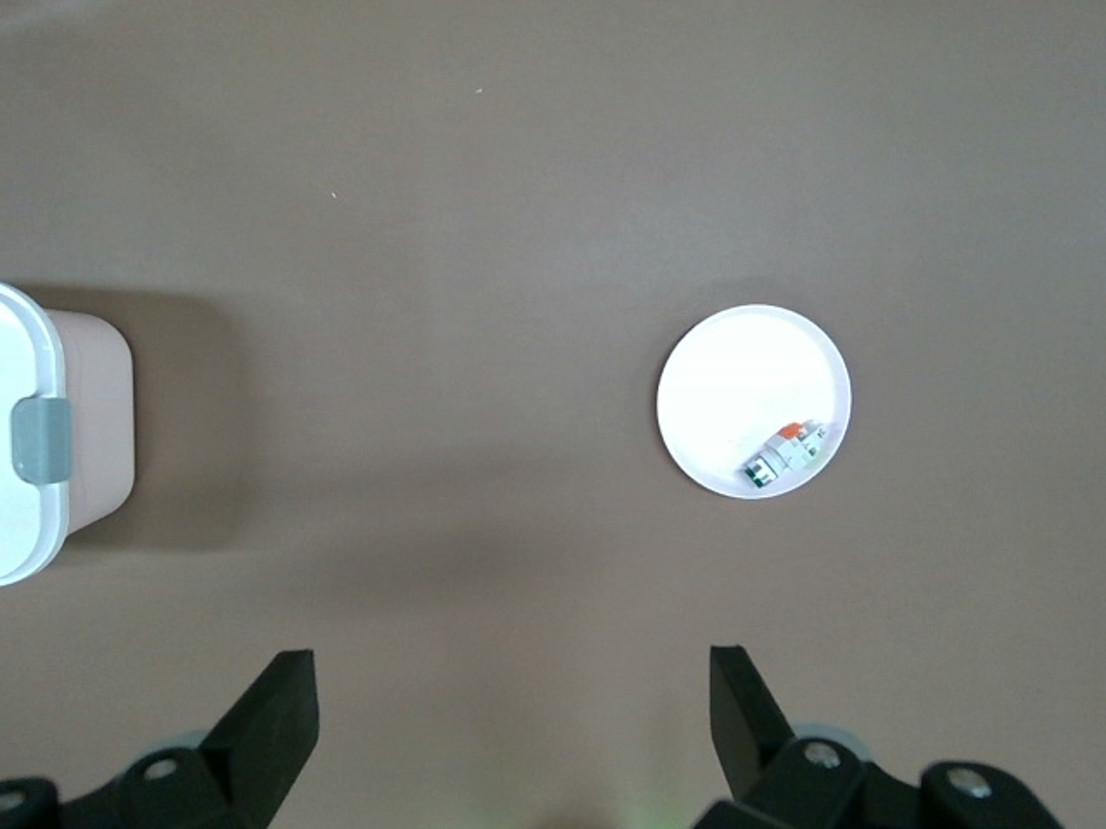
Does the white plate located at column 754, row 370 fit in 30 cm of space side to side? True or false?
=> true
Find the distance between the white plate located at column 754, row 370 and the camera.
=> 64.2 cm
